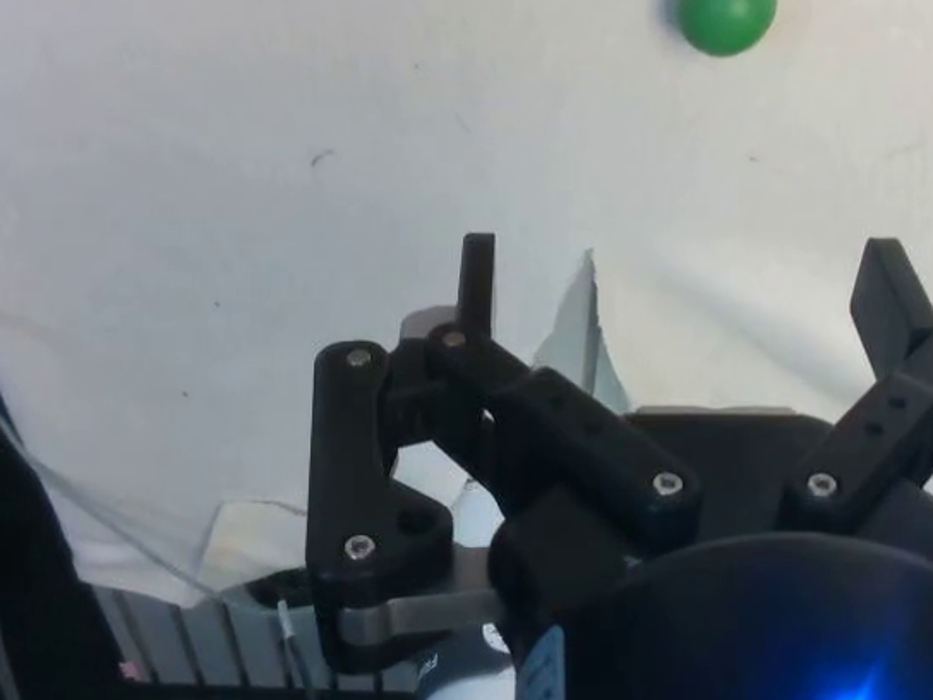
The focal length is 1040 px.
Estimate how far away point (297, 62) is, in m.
0.512
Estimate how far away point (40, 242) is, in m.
0.595
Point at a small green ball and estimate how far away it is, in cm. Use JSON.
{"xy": [726, 6], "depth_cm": 44.7}
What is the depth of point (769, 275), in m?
0.598
